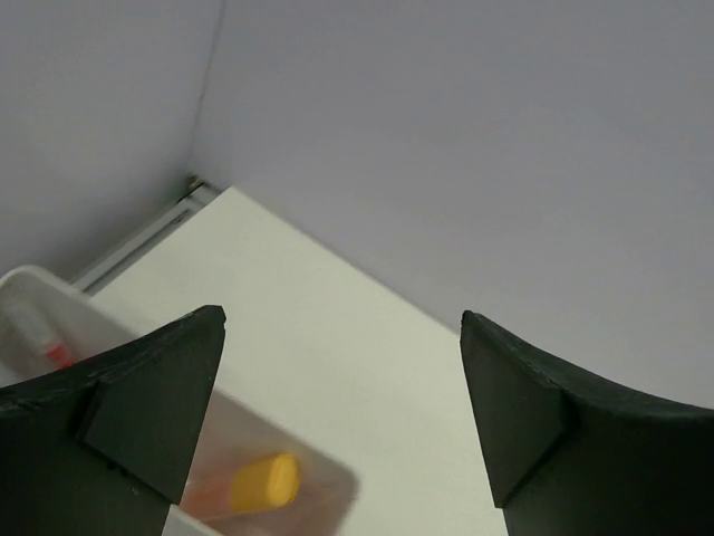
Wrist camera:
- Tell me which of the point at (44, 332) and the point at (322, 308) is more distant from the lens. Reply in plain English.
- I'd go with the point at (322, 308).
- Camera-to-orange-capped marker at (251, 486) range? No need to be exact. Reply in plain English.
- The camera is 21 cm from the orange-capped marker at (251, 486).
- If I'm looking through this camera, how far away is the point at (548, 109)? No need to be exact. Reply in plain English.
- 33 cm, roughly.
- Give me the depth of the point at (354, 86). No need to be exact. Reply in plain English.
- Estimated at 37 cm.
